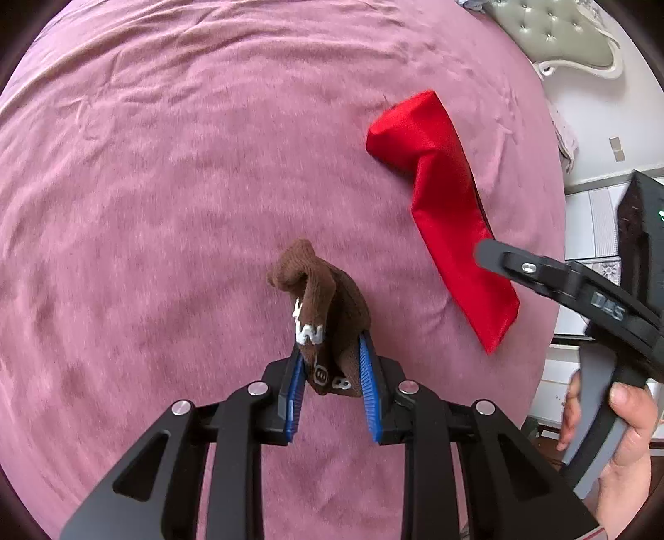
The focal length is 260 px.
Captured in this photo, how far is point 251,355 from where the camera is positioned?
0.126 metres

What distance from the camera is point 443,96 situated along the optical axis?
0.209 metres

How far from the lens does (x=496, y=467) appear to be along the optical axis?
42 millimetres

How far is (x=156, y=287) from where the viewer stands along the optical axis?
10.7 cm

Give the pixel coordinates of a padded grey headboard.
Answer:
(551, 33)

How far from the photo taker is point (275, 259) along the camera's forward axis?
0.135m

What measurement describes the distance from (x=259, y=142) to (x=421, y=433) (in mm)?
161

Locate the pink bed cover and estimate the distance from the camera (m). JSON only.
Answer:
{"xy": [166, 187], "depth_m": 0.111}

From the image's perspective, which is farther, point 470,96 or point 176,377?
point 470,96

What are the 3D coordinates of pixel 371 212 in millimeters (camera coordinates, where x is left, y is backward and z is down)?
(-25, -161, -42)

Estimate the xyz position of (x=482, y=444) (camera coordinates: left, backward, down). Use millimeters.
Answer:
(-43, -53, 48)

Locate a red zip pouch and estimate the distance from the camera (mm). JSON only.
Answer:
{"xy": [448, 207], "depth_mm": 148}

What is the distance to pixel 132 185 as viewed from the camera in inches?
3.99

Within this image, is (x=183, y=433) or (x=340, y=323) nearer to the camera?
(x=183, y=433)

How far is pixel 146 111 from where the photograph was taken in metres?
0.102

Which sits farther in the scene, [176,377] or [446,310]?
[446,310]

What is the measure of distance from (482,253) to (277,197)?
12.5 centimetres

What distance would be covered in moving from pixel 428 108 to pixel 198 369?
19.6 centimetres

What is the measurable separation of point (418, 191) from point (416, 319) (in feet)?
0.289

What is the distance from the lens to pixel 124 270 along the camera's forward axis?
99 millimetres

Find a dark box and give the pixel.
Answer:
[639, 233]
